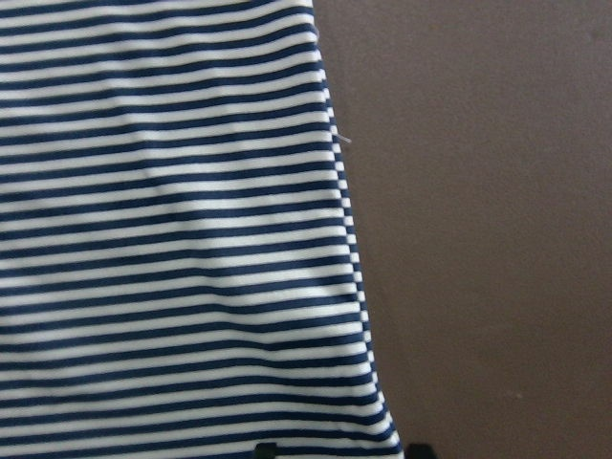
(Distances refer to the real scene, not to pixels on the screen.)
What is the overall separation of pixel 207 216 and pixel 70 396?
7.3cm

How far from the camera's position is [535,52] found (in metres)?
0.15

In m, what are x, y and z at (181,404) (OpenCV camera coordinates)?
(-0.041, 0.057, 0.143)

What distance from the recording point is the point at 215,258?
0.14m

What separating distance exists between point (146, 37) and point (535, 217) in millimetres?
146

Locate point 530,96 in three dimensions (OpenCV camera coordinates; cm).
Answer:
(7.7, -4.6, 15.2)

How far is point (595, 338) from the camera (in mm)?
150

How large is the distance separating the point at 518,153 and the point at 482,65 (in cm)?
3.3

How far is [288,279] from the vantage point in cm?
14.3

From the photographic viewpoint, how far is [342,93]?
15.1 centimetres

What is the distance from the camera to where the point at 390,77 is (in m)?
0.15

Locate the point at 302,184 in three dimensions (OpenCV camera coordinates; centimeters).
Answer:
(-0.2, -1.5, 14.8)

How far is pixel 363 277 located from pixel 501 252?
48 millimetres

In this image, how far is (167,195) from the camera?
0.15 m

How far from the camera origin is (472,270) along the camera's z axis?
5.89 inches

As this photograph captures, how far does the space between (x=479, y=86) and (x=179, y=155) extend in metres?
0.10

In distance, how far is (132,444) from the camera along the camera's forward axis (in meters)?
0.14

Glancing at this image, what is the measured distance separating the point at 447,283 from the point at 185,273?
3.44 inches
